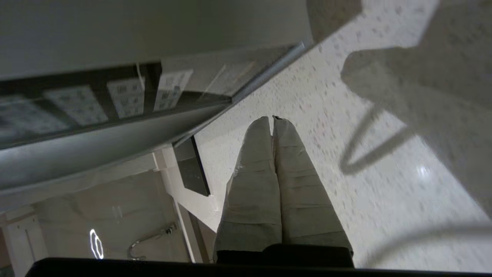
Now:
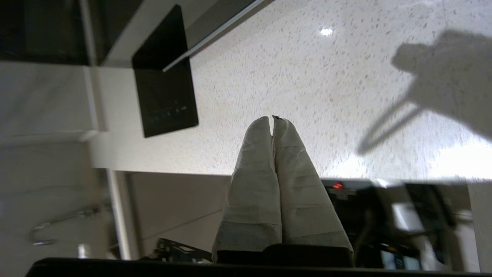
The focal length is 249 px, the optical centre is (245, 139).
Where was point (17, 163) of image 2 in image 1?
[112, 193]
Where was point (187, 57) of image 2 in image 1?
[190, 137]
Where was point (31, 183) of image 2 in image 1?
[124, 209]
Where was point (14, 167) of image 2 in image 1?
[111, 197]
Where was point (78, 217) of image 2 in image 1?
[162, 234]
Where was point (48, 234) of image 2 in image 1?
[141, 249]
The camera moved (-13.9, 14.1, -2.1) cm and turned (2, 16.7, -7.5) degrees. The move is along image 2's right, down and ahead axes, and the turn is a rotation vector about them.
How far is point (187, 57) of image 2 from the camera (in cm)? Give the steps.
Match in image 1: (190, 137)
Lens distortion: small
Without the rotation = (190, 137) rotated by (-2, -16.7, 7.5) degrees = (107, 133)
Parallax in x = 107 - 187 = -80 px
Pixels from centre = 107 - 245 = -138 px
Depth = (focal length * move right - pixels from centre * move ahead) / parallax = (249 * (-13.9) - (-138) * (-2.1)) / (-80) = (-3461.1 - 289.8) / (-80) = -3750.9 / (-80) = 46.9 cm
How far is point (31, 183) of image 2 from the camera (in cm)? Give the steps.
Match in image 1: (124, 209)
Lens distortion: small
Without the rotation = (124, 209) rotated by (-2, -16.7, 7.5) degrees = (2, 210)
Parallax in x = 2 - 31 = -29 px
Pixels from centre = 2 - 245 = -243 px
Depth = (focal length * move right - pixels from centre * move ahead) / parallax = (249 * (-13.9) - (-243) * (-2.1)) / (-29) = (-3461.1 - 510.3) / (-29) = -3971.4 / (-29) = 136.9 cm
